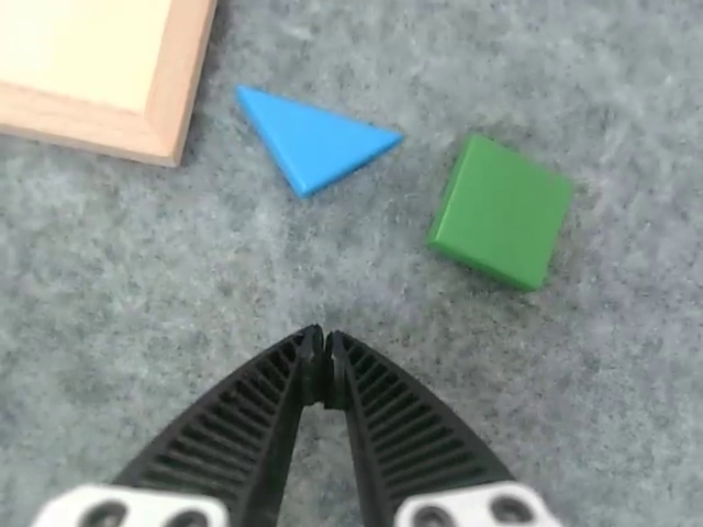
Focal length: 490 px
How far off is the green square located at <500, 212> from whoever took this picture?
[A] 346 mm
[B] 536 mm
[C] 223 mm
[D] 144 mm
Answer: [D]
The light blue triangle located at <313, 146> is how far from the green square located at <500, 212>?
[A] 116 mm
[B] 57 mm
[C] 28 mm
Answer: [B]
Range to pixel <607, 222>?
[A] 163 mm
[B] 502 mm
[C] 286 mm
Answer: [A]
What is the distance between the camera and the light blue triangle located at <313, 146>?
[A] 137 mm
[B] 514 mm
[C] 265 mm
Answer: [A]
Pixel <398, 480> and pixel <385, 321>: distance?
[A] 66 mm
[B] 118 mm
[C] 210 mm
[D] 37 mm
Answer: [A]
